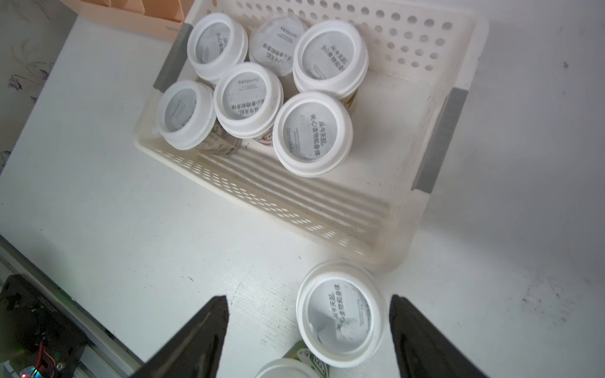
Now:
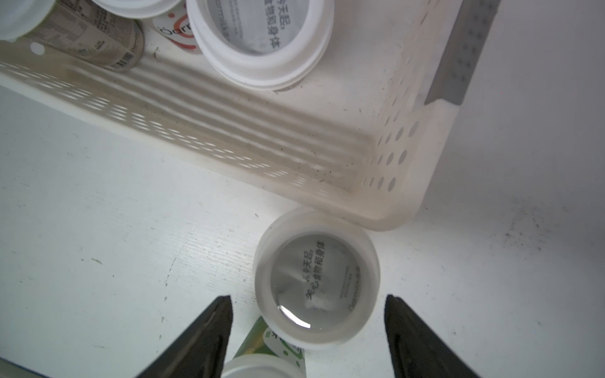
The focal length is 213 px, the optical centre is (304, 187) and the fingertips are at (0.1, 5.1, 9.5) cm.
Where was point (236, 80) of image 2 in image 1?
[294, 172]
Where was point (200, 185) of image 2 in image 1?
[262, 231]
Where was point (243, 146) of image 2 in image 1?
[294, 206]
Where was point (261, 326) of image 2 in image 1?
[297, 347]
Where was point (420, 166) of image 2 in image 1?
[405, 230]
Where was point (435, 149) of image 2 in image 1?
[415, 220]
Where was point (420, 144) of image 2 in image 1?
[404, 216]
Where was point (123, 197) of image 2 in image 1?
[214, 236]
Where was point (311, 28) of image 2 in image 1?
[338, 145]
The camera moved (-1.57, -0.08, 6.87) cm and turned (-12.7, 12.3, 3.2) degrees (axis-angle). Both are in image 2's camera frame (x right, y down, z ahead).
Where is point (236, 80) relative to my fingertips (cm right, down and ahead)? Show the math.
In image 1: (294, 172)
Lens distortion: small, but non-square pixels can throw off triangulation
Depth ~ 11.2 cm
Right of the camera ~ -3.6 cm
Down from the camera ~ -5.3 cm
From the fingertips = (right, down, depth) - fingertips = (-3.6, -5.3, 11.2) - (0.1, 5.1, 9.5) = (-3.7, -10.4, 1.7) cm
Between the fingers? no
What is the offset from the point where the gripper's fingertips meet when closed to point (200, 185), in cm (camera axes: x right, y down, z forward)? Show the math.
In image 1: (262, 231)
Lens distortion: small, but non-square pixels can throw off triangulation
Depth ~ 18.7 cm
Right of the camera = (x - centre x) * depth / focal length = (200 - 304) * 18.7 / 213 = -9.1 cm
Down from the camera = (y - centre y) * depth / focal length = (185 - 187) * 18.7 / 213 = -0.2 cm
From the fingertips = (right, down, depth) - fingertips = (-9.1, -0.2, 18.7) - (0.1, 5.1, 9.5) = (-9.2, -5.3, 9.2) cm
Between the fingers? no
